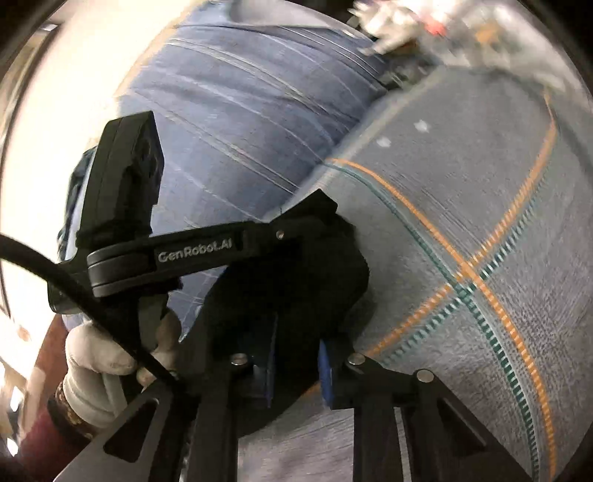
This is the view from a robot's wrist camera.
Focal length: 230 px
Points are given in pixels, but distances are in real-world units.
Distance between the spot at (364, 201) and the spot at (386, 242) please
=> 5.2 cm
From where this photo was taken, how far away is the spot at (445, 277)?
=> 10.4 cm
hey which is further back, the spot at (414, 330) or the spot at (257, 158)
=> the spot at (257, 158)
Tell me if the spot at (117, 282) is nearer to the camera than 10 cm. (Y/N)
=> Y
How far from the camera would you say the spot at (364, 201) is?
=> 18.5 cm
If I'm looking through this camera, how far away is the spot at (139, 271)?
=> 6.7 cm
